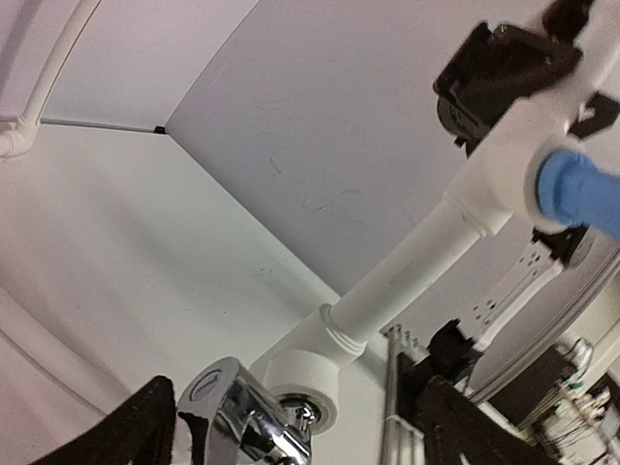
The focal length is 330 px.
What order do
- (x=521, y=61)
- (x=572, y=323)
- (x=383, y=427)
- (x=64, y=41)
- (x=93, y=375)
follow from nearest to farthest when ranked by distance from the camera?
(x=521, y=61) < (x=93, y=375) < (x=64, y=41) < (x=383, y=427) < (x=572, y=323)

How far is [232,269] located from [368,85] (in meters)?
0.464

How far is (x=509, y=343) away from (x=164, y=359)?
0.744m

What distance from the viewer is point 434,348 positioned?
49.4 centimetres

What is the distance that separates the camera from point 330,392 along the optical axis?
0.434 ft

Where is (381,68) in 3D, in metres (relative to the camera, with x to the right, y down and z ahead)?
(0.168, -0.334, 0.630)

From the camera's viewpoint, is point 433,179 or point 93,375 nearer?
point 93,375

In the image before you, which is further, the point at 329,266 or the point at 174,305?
the point at 329,266

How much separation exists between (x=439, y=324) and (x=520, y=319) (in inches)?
8.09

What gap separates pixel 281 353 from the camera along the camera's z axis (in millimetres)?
155

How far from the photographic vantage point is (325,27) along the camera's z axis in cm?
64.2

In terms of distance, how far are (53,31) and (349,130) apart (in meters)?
0.582

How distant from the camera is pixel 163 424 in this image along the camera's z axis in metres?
0.081

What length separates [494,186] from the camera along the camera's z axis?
120 millimetres

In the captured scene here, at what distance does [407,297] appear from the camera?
143 mm

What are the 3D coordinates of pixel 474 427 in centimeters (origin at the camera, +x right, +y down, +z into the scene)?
(4.1, 4.8, 6.2)

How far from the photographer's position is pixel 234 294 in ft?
1.464

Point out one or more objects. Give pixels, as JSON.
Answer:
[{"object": "faucet", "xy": [242, 412]}]
